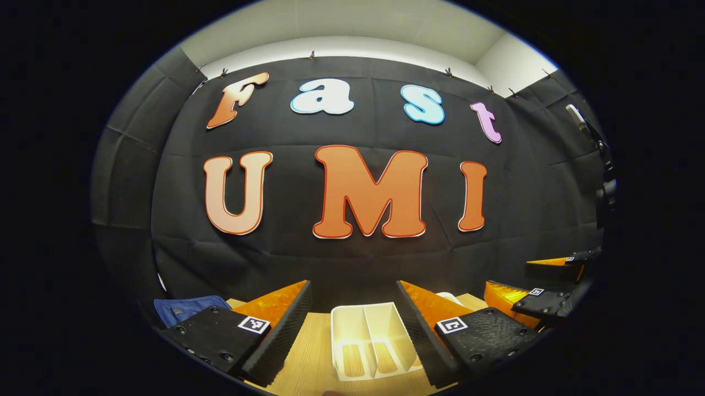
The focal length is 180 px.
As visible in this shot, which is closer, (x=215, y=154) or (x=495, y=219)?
(x=215, y=154)

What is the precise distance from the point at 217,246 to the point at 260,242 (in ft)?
0.681

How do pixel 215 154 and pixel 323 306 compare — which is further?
pixel 323 306

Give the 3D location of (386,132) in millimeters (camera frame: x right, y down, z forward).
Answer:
(117, -282, 555)

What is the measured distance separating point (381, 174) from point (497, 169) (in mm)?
553

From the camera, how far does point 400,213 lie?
552mm

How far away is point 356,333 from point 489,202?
72.3 centimetres

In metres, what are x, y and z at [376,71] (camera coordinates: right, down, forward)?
(0.102, -0.657, 0.553)

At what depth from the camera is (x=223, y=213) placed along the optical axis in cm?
48.9

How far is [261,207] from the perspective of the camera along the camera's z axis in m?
0.507

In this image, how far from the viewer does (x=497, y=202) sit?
1.846 feet

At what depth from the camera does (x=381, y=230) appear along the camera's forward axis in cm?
55.6

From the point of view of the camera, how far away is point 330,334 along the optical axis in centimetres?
45.4

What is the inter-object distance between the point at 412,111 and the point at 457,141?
0.708 ft

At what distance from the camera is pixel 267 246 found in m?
0.522

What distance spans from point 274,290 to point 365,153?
0.649 metres

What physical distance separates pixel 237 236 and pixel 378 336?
1.967 feet

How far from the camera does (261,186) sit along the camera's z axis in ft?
1.654

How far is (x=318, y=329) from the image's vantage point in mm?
476

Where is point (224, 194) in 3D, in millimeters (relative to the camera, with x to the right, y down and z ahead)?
(-438, -36, 488)
